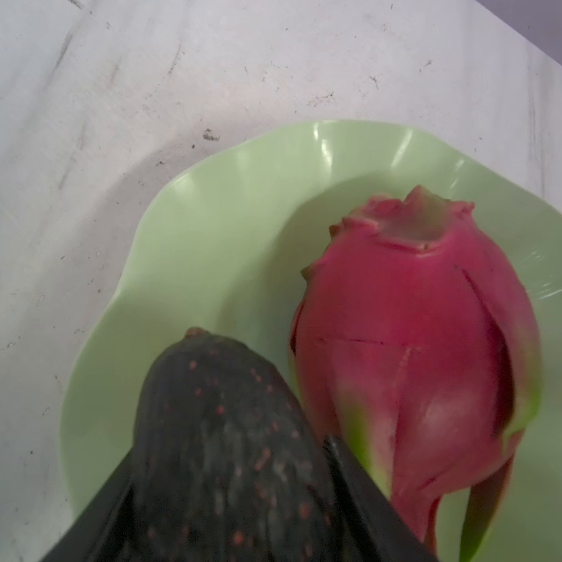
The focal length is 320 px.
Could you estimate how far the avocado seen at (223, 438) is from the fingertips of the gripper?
3.7 cm

